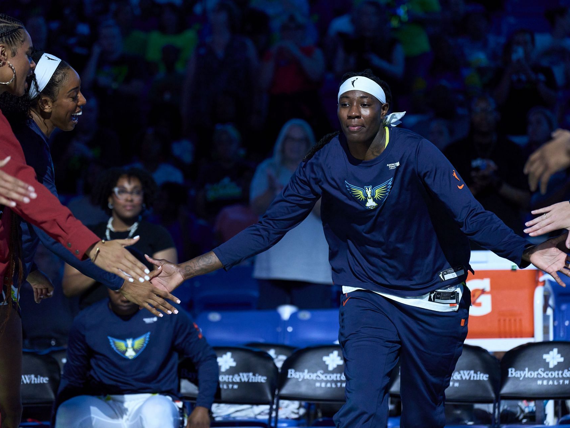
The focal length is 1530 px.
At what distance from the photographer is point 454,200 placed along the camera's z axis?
7470mm

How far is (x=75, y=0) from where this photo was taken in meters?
19.0

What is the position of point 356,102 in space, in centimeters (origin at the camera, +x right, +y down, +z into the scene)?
(36, -57, 782)

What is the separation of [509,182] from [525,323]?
2473 mm

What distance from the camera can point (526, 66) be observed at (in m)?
16.3

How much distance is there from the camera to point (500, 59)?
1752 centimetres

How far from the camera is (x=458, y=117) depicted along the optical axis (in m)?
16.1

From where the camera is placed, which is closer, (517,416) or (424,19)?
(517,416)

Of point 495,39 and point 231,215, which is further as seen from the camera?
point 495,39

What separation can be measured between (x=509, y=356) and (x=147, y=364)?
237 centimetres

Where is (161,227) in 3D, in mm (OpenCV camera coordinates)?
(-938, 105, 11654)

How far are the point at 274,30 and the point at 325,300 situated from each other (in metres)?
6.23

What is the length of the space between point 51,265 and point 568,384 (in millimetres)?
6054

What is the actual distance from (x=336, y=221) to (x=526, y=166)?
1.05m

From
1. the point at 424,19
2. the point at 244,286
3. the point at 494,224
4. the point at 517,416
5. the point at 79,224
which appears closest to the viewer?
the point at 79,224

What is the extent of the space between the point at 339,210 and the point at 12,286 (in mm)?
1943

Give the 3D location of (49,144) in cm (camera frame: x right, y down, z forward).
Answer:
(-266, -79, 1737)

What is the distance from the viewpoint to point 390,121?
26.6 feet

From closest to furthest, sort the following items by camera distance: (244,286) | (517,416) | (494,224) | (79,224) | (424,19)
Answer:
(79,224) → (494,224) → (517,416) → (244,286) → (424,19)

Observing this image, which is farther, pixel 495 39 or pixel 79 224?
pixel 495 39

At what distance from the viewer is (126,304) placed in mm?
10021

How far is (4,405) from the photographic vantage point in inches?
290

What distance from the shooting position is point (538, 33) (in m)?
17.5
